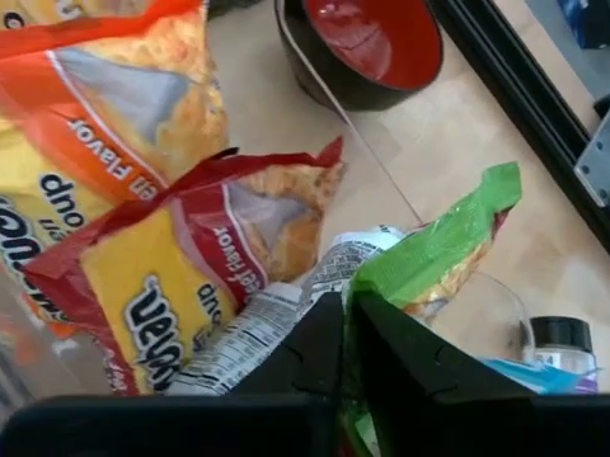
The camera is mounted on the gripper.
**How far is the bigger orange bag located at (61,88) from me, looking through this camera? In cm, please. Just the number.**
11.7

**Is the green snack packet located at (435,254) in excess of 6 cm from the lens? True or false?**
true

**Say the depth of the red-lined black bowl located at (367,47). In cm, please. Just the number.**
28.3

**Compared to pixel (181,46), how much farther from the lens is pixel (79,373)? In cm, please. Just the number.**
6.1

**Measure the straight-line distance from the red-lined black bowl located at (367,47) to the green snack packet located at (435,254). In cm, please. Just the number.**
21.8

